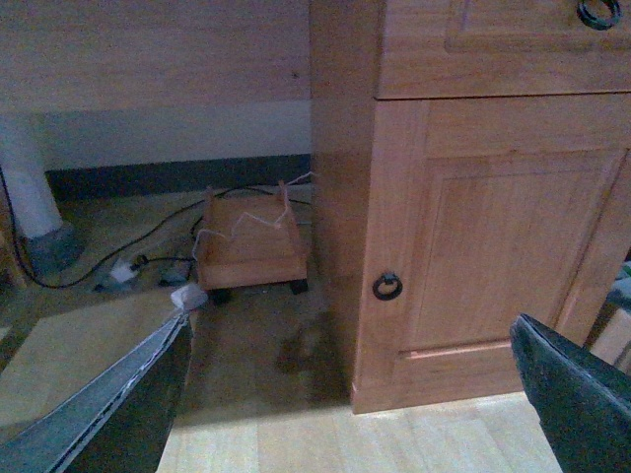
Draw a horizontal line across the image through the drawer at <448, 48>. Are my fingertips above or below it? In the image, the fingertips are below the drawer at <448, 48>.
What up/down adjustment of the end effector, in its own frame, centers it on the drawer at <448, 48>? It's 4.2 centimetres up in the gripper's frame.
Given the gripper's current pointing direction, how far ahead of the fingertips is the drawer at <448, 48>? The drawer at <448, 48>: 34.0 centimetres.
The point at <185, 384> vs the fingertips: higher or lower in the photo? In the photo, the point at <185, 384> appears lower than the fingertips.
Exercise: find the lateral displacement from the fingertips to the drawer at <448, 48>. Maybe 11.7 centimetres to the right.
